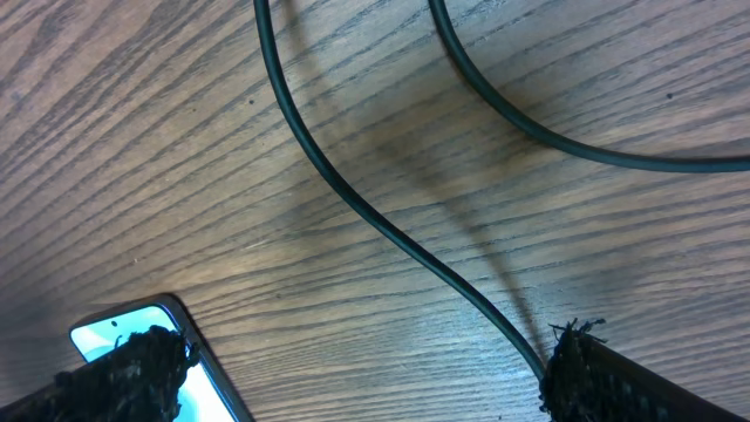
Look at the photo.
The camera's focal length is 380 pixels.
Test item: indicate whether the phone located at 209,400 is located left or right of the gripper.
It's left for the phone located at 209,400.
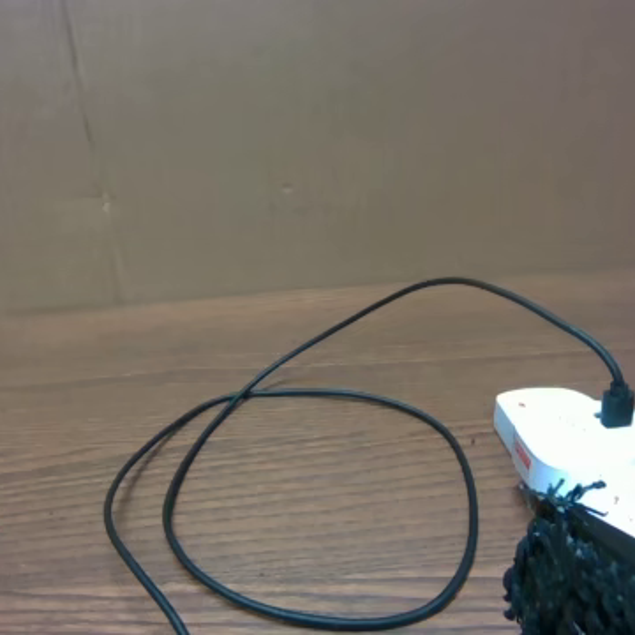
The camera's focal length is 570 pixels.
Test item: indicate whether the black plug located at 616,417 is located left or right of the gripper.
It's right for the black plug located at 616,417.
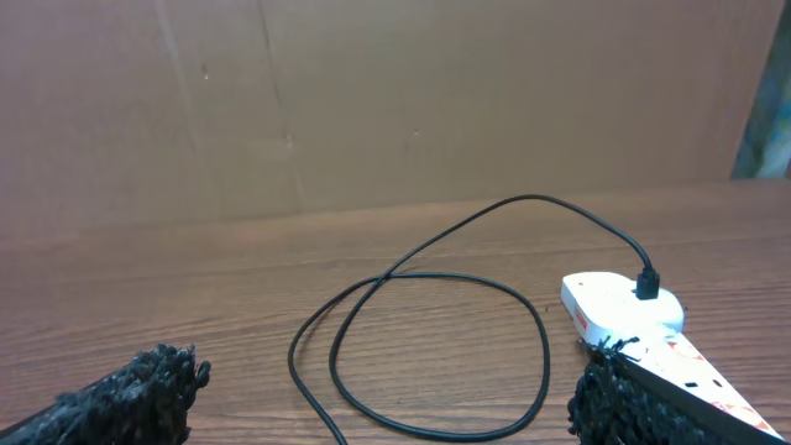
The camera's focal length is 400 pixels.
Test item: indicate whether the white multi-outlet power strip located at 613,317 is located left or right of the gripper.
It's right for the white multi-outlet power strip located at 613,317.
